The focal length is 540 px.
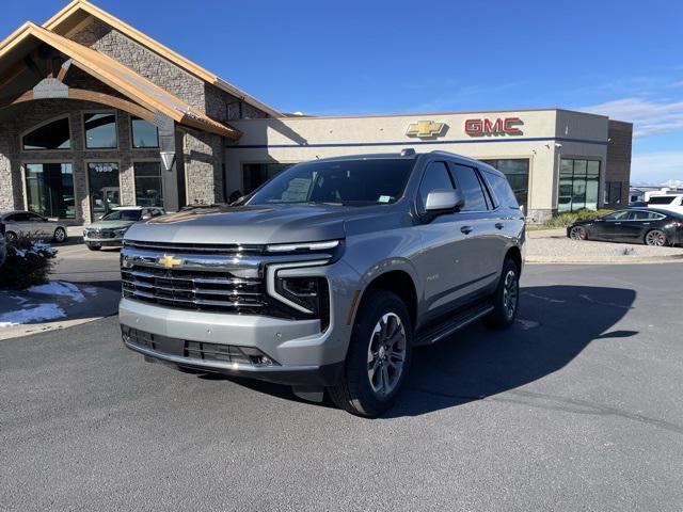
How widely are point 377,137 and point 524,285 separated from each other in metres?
18.8

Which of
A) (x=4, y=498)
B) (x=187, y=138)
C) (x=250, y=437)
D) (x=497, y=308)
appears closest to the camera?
(x=4, y=498)

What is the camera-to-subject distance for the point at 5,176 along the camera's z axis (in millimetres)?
28531

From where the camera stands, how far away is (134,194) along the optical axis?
27.7 meters

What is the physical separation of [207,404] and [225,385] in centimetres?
40

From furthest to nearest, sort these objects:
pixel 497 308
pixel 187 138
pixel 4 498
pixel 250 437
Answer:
pixel 187 138
pixel 497 308
pixel 250 437
pixel 4 498

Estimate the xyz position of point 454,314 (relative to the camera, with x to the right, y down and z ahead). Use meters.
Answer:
(1.08, 0.56, 5.20)

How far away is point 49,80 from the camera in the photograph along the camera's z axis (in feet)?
74.6

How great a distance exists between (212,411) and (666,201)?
1240 inches

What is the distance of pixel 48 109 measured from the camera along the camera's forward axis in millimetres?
28172

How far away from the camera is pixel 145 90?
22.6 meters

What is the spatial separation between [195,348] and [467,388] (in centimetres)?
230

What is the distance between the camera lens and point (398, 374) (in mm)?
4109

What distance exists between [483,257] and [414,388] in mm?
1846

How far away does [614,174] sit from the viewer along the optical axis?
42.0m

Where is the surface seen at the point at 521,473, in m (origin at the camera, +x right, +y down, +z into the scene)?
(1.06, 1.28, 3.18)

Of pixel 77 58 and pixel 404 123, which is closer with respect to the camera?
pixel 77 58

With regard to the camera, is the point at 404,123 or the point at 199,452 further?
the point at 404,123

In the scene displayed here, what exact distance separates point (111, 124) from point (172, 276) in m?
27.4

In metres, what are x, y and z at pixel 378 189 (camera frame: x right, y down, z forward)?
(0.32, -0.58, 4.68)

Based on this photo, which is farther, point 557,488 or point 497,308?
point 497,308

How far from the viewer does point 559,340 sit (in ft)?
19.9

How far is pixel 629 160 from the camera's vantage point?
43.1m
